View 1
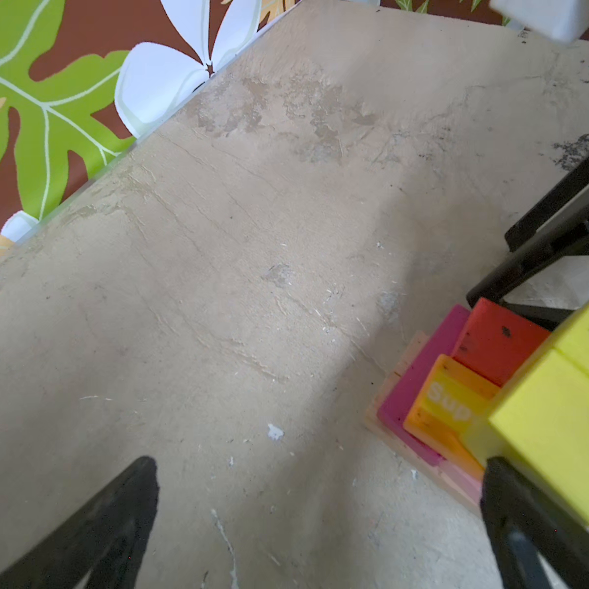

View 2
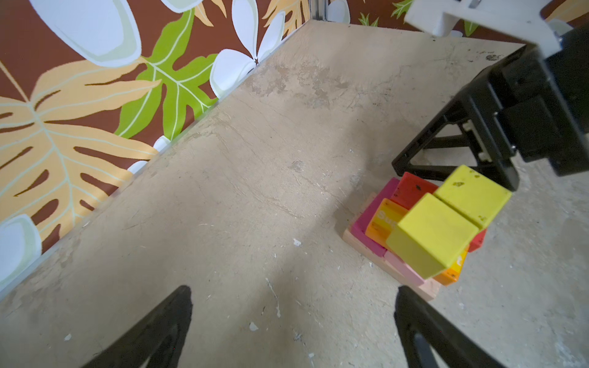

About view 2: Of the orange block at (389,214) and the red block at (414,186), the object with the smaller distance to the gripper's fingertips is the orange block.
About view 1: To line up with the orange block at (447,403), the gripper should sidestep right.
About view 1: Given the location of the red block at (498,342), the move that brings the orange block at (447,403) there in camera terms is 24 millimeters to the right, 19 millimeters up and 11 millimeters forward.
